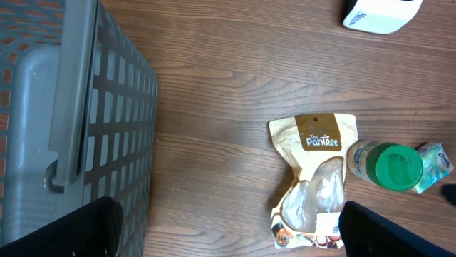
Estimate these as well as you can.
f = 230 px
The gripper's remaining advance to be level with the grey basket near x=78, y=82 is 5.5 cm.
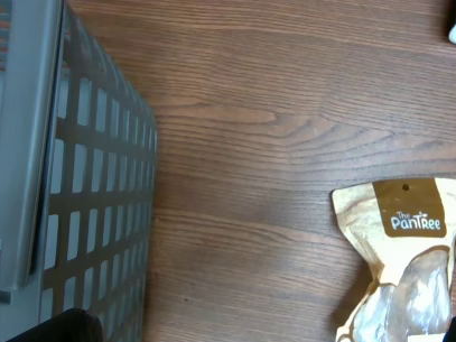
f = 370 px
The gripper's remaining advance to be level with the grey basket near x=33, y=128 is 5.5 cm.
